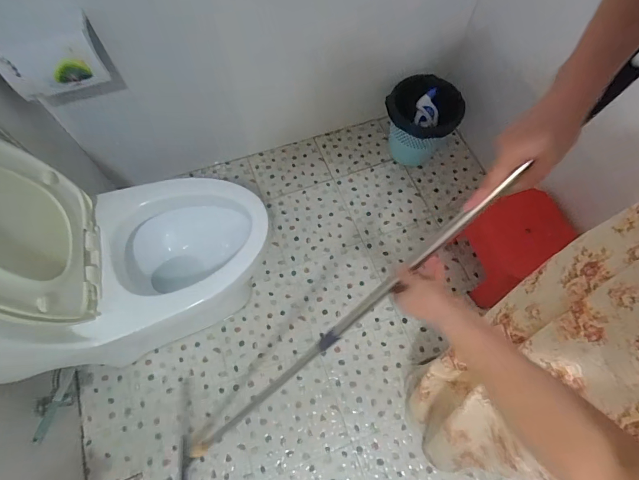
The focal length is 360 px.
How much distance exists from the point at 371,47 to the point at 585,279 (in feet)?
3.21

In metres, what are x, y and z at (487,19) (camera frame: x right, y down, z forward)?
(0.560, -0.734, 1.200)

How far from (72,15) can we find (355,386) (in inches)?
46.99

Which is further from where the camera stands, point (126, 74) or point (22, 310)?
point (126, 74)

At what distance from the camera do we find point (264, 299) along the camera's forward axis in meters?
1.26

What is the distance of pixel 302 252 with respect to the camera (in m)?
1.34

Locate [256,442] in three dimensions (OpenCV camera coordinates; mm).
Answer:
(-192, 613, 1090)

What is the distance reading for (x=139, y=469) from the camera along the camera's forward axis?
1.06m

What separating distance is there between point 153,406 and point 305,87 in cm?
116.5

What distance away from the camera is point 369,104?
1.49 meters

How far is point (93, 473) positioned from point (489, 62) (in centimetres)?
188.5

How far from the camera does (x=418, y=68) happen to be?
1.38 m

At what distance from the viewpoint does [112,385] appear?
1.14 m

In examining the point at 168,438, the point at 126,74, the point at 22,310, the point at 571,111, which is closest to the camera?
the point at 571,111

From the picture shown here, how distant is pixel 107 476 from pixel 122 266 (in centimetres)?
61.2

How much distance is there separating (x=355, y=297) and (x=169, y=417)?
0.70m

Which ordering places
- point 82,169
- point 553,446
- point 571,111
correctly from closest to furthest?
point 553,446
point 571,111
point 82,169

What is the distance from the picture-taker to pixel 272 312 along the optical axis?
49.06 inches

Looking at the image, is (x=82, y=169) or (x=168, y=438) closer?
(x=168, y=438)

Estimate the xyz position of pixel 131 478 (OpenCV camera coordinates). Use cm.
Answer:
(-54.6, 69.2, 104.4)

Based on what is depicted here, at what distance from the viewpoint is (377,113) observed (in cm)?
154.2

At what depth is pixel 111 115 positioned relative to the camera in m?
1.11

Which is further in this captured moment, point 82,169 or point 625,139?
point 82,169
